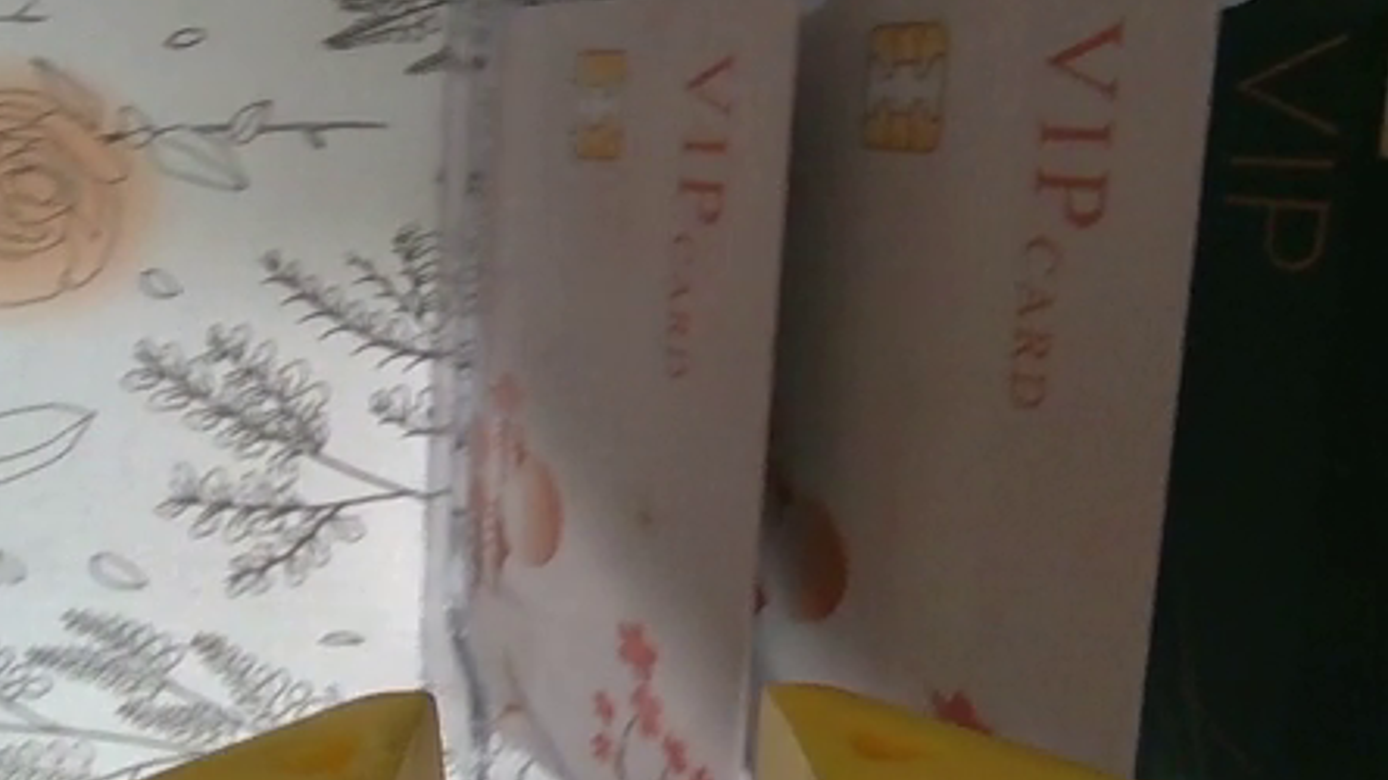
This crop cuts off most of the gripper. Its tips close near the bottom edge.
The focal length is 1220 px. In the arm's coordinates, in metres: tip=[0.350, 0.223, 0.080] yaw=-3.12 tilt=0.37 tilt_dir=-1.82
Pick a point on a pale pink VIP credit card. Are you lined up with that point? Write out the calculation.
Pale pink VIP credit card: at (634, 188)
Where the gripper would land: (560, 583)
Error right in the image: about 0.008 m
Error up in the image: about 0.042 m
Image right, in the arm's axes = (cos(yaw), sin(yaw)) = (cos(-3.12), sin(-3.12)) = (-1.000, -0.022)
Image up, in the arm's axes = (-sin(yaw), cos(yaw)) = (0.022, -1.000)
Move = error right * image right + error up * image up = 0.008 * (-1.000, -0.022) + 0.042 * (0.022, -1.000) = (-0.007, -0.042) m
New position = tip + move = (0.350, 0.223) + (-0.007, -0.042) = (0.343, 0.181) m
Length of the move = sqrt((-0.007)^2 + (-0.042)^2) = 0.043 m
Lined up (within 0.02 m)? 0.043 >= 0.02, so no
